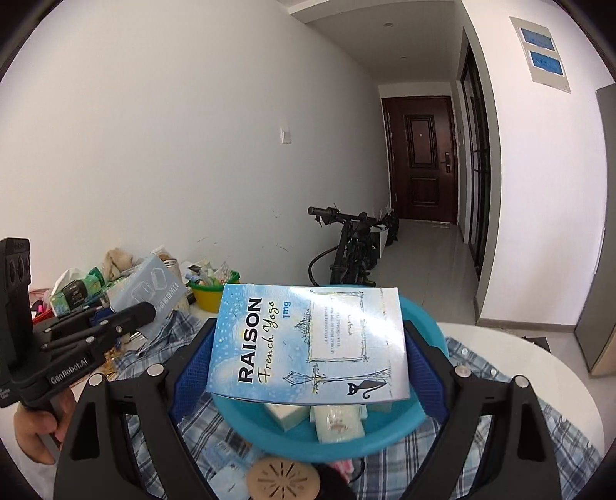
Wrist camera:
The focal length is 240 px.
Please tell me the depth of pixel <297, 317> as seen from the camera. about 4.0 in
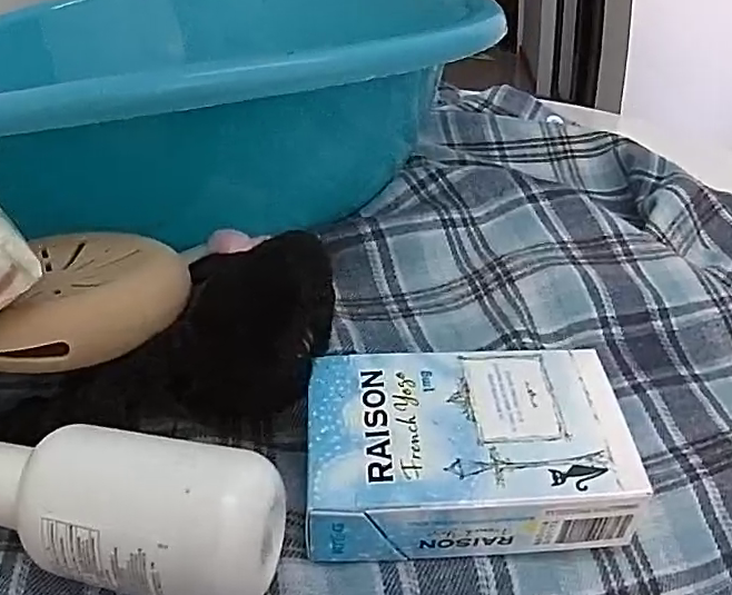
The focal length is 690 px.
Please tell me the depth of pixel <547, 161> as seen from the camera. about 16.3 in
